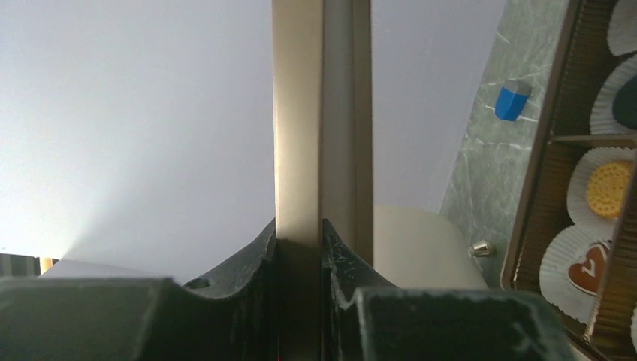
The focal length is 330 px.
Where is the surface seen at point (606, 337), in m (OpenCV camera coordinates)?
(0.209, 0.112, 0.232)

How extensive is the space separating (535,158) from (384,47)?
37.0cm

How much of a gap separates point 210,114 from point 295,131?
612mm

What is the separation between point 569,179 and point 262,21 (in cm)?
52.7

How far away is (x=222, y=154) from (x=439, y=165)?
1.492ft

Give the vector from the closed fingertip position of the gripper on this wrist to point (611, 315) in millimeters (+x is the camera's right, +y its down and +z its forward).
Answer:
(219, 79, 84)

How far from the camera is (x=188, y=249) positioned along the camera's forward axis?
2.589ft

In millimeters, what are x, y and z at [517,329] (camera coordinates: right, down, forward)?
(20, 14, 31)

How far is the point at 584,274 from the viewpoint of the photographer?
0.29m

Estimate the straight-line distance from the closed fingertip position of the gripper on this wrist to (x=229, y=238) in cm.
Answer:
65.9

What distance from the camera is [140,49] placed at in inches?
24.46

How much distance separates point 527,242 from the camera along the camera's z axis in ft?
1.07

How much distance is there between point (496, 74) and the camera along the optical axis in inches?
21.32

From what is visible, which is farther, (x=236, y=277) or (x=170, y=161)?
(x=170, y=161)

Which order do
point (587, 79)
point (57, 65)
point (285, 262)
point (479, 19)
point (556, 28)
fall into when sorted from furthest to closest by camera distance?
point (57, 65) → point (479, 19) → point (556, 28) → point (587, 79) → point (285, 262)

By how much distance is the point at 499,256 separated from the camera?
1.466ft

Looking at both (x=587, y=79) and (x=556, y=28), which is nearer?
(x=587, y=79)

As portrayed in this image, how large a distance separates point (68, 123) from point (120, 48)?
216 mm

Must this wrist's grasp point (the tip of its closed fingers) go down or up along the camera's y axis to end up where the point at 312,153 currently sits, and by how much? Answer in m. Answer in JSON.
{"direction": "up", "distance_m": 0.026}

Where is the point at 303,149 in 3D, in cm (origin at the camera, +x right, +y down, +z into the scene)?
(-0.4, -1.0, 9.8)

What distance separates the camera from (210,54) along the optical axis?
0.61m

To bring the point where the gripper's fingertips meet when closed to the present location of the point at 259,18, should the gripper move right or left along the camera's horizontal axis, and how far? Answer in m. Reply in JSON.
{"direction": "left", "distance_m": 0.099}

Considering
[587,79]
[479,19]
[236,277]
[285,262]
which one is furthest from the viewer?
[479,19]

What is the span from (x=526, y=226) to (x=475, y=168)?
25.1cm

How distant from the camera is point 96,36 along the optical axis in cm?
61.9

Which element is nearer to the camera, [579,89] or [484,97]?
[579,89]

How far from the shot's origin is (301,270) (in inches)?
4.12
